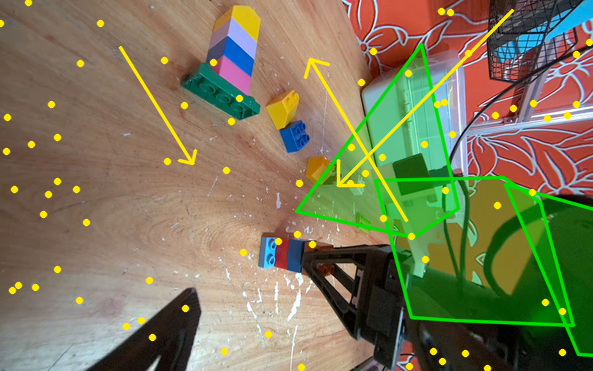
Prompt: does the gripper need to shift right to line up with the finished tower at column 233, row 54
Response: no

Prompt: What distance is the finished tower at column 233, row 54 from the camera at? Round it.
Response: 19 cm

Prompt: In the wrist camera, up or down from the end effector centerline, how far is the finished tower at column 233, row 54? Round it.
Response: 10 cm up

